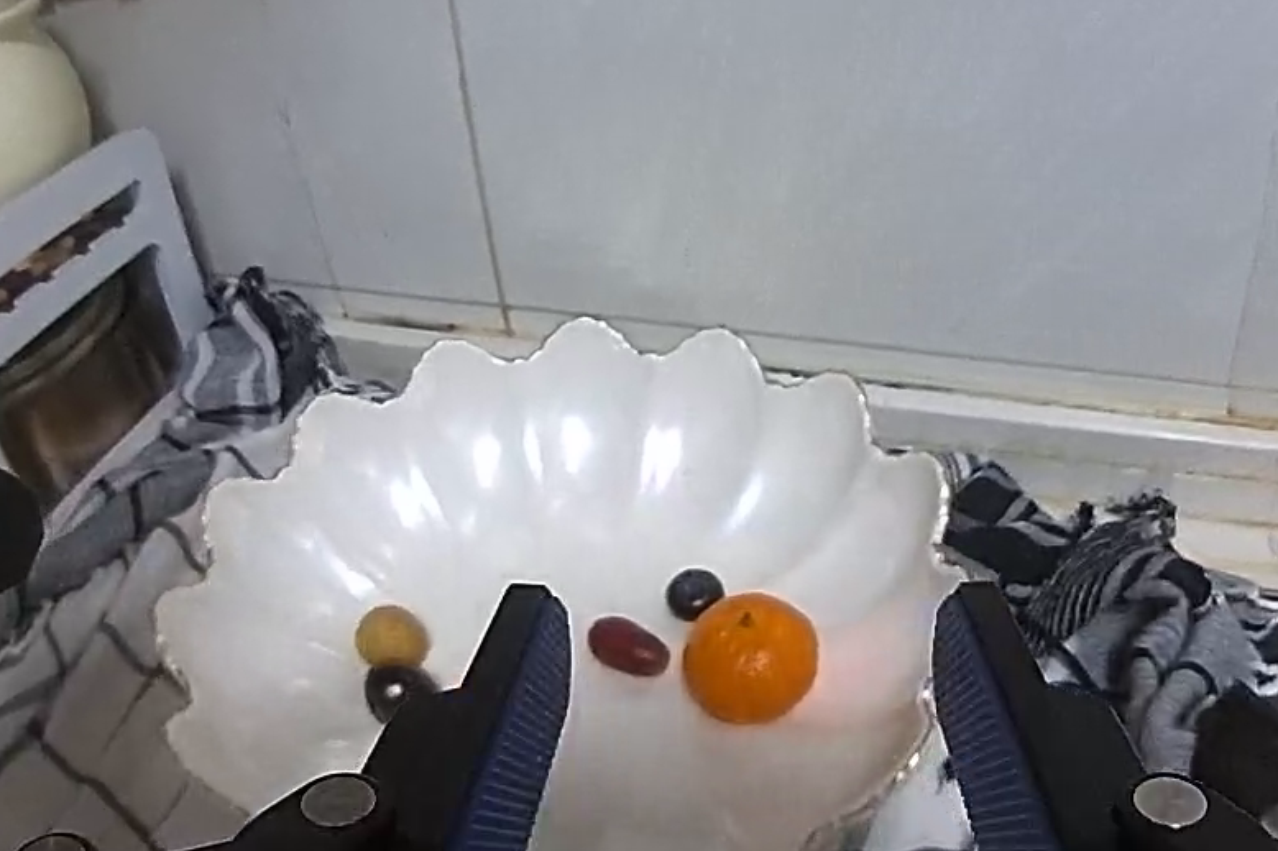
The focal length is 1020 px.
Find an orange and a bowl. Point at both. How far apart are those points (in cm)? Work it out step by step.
Orange: at (749, 661), depth ≈ 32.8 cm
Bowl: at (593, 469), depth ≈ 43.4 cm
Offset across the image ≈ 8.5 cm
Depth offset = 43.4 - 32.8 = 10.6 cm
Total distance = √(offset across the image² + depth offset²) = √(8.5² + 10.6²) = 13.6 cm
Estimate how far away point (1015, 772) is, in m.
0.085
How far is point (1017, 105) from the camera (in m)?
0.365
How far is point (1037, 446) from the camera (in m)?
0.426
